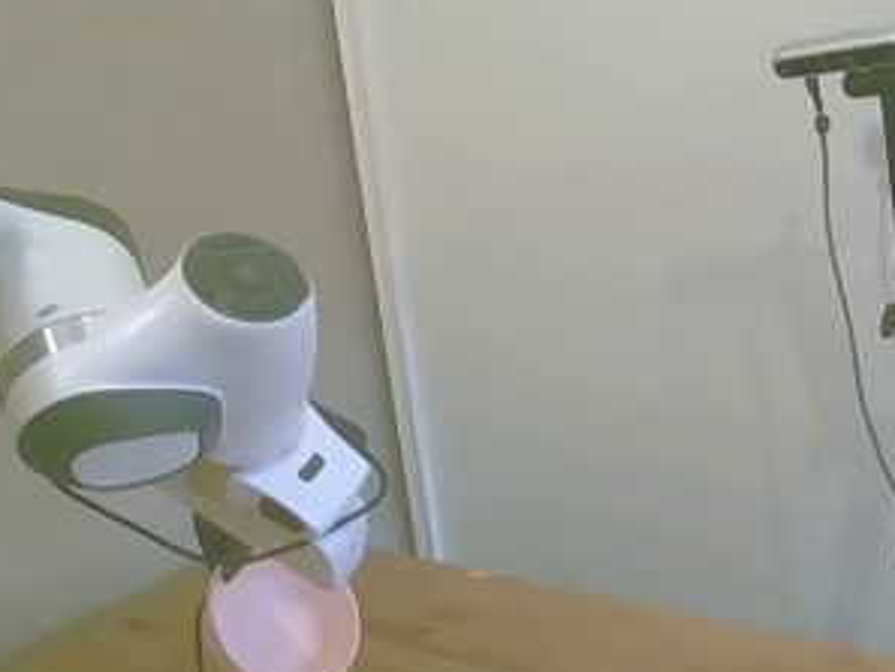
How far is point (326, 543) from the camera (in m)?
0.760
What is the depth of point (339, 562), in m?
0.776
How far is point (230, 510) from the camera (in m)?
0.805
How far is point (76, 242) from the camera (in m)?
0.674
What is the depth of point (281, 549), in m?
0.805
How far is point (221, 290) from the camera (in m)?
0.629
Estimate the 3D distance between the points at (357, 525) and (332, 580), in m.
0.042
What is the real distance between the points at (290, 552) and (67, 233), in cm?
25.9
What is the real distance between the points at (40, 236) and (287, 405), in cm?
16.7
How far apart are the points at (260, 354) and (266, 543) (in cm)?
20.9
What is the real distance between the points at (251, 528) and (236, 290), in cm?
23.0
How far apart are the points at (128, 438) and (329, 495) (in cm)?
15.8
